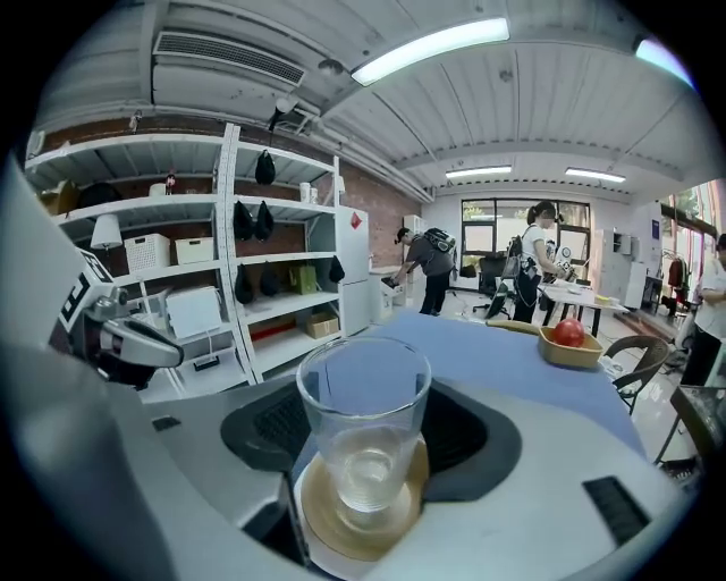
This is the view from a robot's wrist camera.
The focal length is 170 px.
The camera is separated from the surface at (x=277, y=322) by 1.81 m.
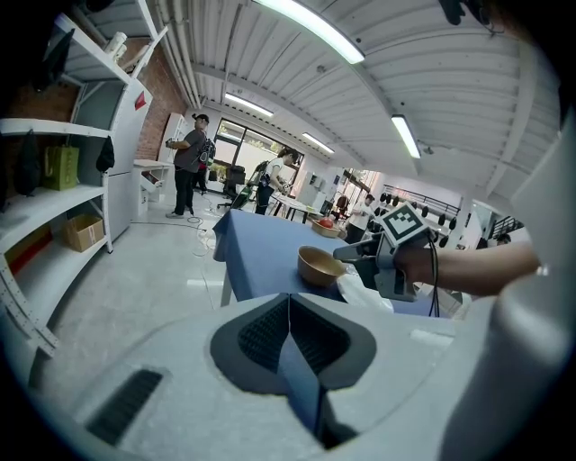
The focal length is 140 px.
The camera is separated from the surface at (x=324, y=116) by 2.69 m.
